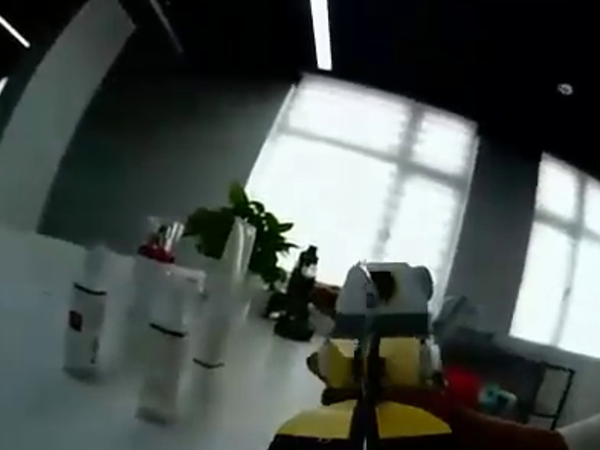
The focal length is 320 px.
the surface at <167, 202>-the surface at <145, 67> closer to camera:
The surface at <167, 202>
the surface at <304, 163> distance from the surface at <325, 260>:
0.79 m
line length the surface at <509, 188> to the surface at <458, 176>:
0.47 m
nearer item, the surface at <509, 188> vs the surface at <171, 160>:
The surface at <509, 188>
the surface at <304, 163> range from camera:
2.56 m
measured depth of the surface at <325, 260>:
2.36 m
